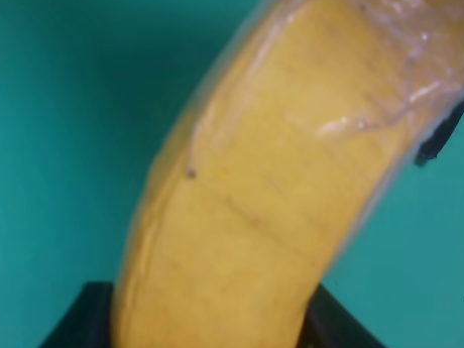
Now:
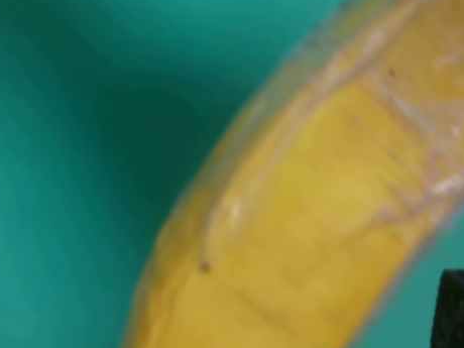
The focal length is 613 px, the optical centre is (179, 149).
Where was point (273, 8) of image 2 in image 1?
out of view
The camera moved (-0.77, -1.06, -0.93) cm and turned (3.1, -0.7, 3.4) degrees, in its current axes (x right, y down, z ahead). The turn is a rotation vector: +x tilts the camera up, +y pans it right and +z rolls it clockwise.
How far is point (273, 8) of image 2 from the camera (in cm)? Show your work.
Same point in image 1: out of view, so can't triangulate
Depth by eye ≈ 30.5 cm
